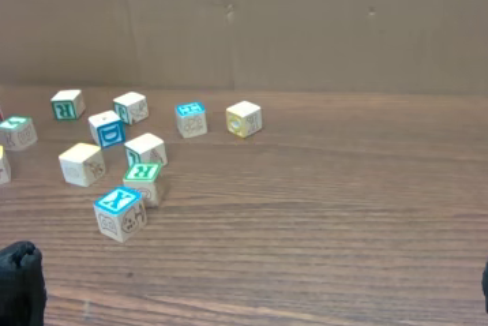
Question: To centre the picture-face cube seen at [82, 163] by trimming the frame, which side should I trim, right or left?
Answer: right

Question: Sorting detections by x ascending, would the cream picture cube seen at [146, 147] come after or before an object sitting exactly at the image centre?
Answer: before

